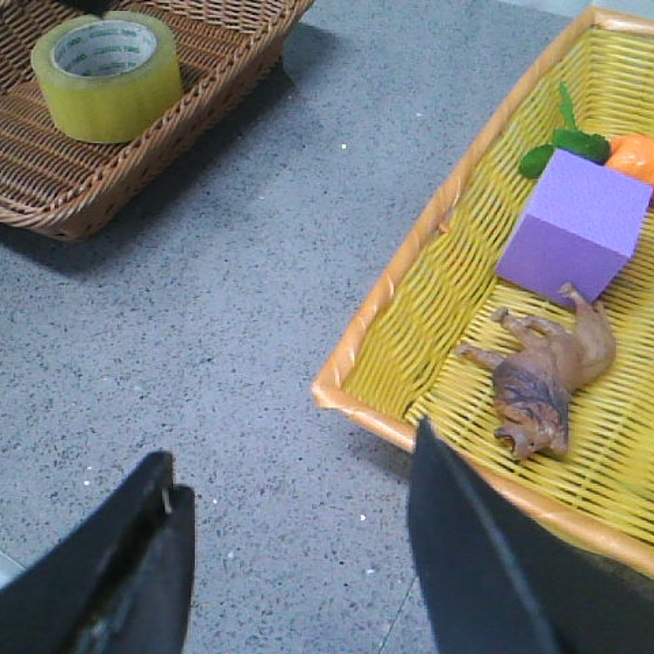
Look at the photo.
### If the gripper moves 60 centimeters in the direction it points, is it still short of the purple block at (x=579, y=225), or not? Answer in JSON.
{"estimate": false}

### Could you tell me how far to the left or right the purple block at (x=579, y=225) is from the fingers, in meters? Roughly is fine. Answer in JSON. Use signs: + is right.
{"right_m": 0.16}

